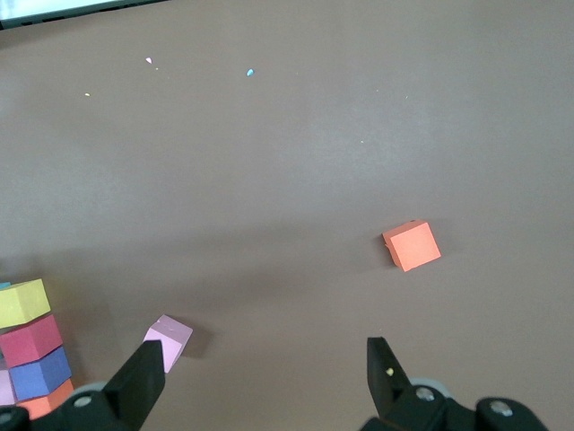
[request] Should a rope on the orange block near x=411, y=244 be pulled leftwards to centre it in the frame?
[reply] yes
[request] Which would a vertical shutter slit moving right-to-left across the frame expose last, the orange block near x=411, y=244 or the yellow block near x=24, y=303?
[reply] the yellow block
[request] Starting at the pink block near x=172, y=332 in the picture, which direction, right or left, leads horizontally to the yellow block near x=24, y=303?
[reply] left
